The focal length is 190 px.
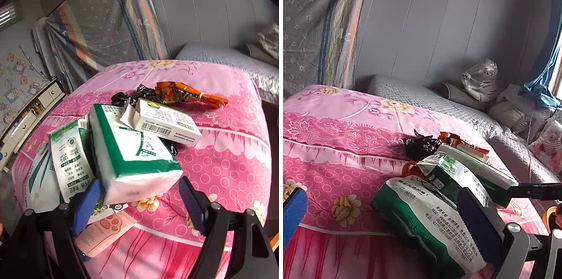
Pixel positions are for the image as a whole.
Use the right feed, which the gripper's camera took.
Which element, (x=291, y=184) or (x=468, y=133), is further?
(x=468, y=133)

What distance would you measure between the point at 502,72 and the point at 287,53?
2.511 meters

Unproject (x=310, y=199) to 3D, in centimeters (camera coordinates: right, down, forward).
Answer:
(-14.6, 8.2, 20.4)

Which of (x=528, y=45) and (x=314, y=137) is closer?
(x=314, y=137)

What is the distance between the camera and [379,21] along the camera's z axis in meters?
1.616

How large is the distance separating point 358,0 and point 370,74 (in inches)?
34.58

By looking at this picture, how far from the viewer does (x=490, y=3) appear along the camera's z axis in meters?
1.786

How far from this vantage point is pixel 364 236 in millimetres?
196

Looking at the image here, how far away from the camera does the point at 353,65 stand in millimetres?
1433

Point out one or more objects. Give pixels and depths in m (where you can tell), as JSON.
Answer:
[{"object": "black bag", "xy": [419, 146], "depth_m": 0.420}, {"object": "grey quilted bed", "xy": [428, 97]}, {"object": "green-and-white packet", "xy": [428, 229], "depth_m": 0.174}]

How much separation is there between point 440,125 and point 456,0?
192.5 centimetres

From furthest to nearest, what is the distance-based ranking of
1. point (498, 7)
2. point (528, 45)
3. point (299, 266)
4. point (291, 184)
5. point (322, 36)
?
point (528, 45)
point (498, 7)
point (322, 36)
point (291, 184)
point (299, 266)

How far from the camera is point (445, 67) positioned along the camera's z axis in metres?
2.075

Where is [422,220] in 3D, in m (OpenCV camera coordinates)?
(0.003, 0.084, 0.181)

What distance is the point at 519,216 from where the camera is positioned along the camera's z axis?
0.326m

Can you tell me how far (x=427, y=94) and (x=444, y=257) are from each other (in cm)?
168.1

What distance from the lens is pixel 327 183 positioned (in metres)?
0.244

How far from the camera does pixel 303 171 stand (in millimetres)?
245
